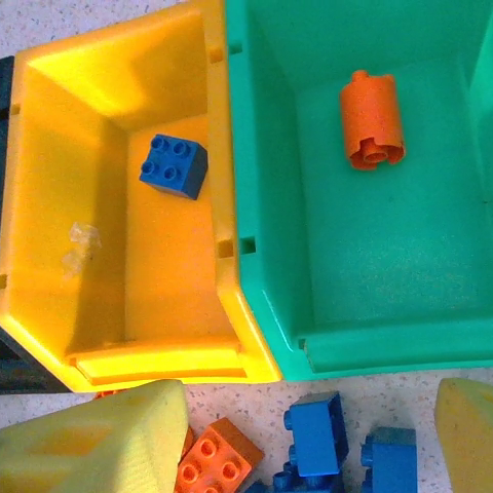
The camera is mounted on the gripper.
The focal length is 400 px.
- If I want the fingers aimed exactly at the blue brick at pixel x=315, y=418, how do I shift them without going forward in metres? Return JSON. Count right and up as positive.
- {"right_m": 0.004, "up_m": -0.079}
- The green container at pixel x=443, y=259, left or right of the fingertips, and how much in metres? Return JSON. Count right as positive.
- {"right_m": 0.070}
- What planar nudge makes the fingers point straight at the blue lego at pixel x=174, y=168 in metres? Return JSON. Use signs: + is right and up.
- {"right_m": -0.078, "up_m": 0.011}
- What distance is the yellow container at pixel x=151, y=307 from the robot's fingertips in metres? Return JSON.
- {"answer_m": 0.181}
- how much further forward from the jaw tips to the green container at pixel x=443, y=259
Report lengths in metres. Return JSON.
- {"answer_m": 0.118}
